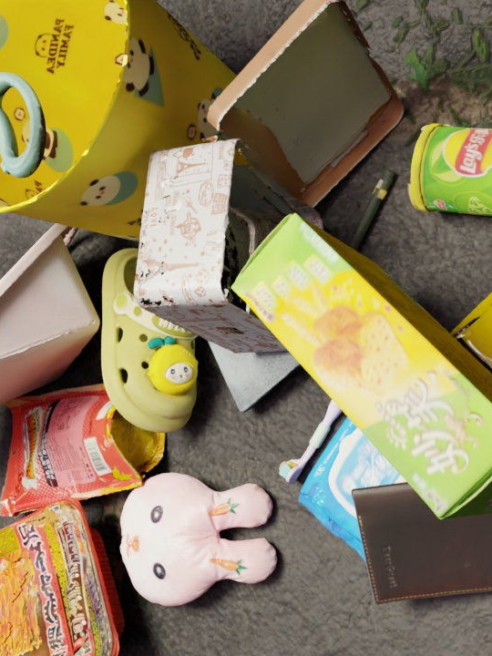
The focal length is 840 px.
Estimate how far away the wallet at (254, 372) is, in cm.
77.5
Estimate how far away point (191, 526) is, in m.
0.747
